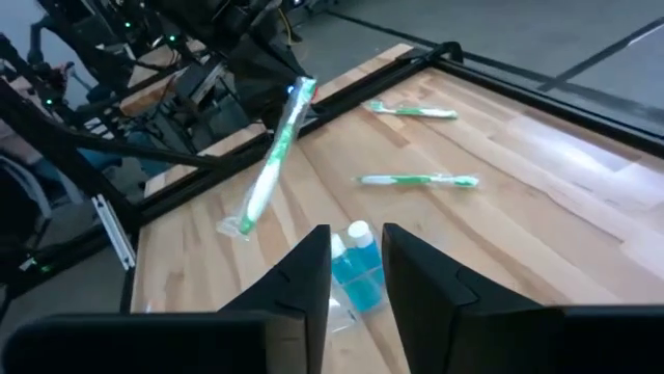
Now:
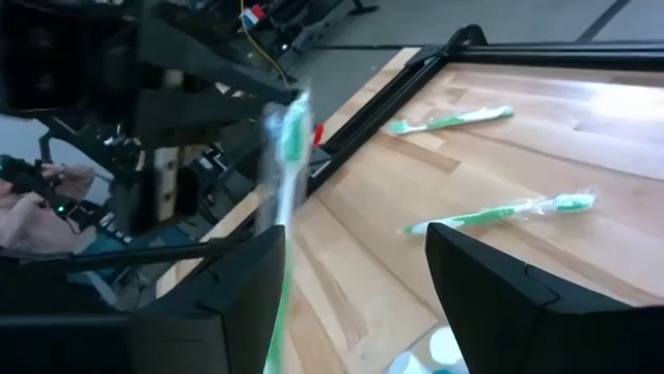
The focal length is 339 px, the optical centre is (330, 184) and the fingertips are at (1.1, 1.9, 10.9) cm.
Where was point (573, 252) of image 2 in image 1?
[454, 210]
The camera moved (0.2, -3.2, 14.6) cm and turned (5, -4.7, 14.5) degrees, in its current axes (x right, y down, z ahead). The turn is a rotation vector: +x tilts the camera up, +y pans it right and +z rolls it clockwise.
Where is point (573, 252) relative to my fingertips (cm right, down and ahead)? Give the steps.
Same point in image 1: (454, 210)
Lens distortion: small
Without the rotation = (454, 210) rotated by (-5, 4.7, -14.5) degrees = (494, 204)
Disparity in x = 494 − 573 = -79 px
Pixels from centre = 494 − 330 = 164 px
Depth = (focal length × move right − pixels from centre × move ahead) ÷ disparity = (339 × 0.2 − 164 × 14.6) ÷ (-79) = (67.8 − 2394.4) ÷ (-79) = -2326.6 ÷ (-79) = 29.5 cm
Right of the camera ≈ 21.4 cm
Down from the camera ≈ 6.0 cm
Offset = (right, down, depth) − fingertips = (21.4, 6.0, 29.5) − (1.1, 1.9, 10.9) = (20.3, 4.1, 18.6) cm
Would closing now pinch that exact spot? no
